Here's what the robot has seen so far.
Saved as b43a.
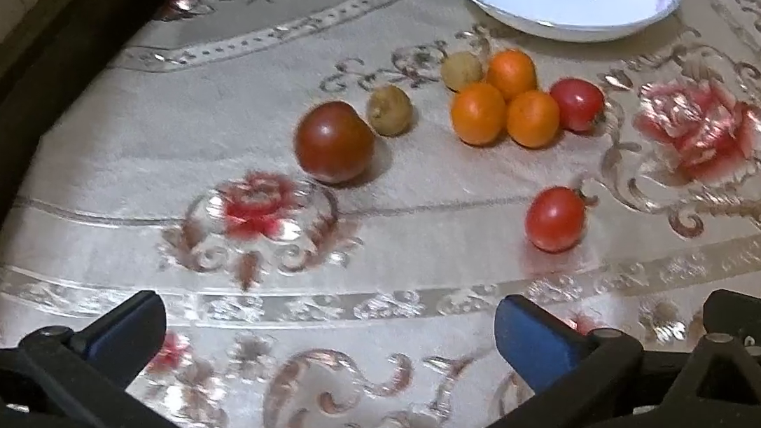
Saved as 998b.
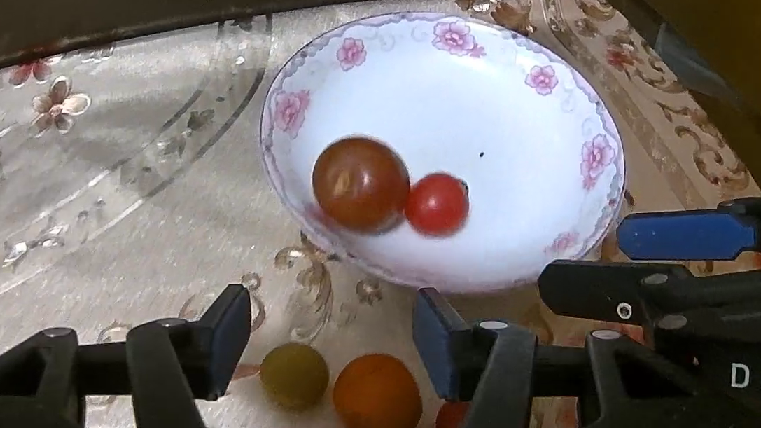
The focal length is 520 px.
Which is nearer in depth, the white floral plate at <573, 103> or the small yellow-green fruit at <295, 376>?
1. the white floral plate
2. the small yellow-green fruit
2
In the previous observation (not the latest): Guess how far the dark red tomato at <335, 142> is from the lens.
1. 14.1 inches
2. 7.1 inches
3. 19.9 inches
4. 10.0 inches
4
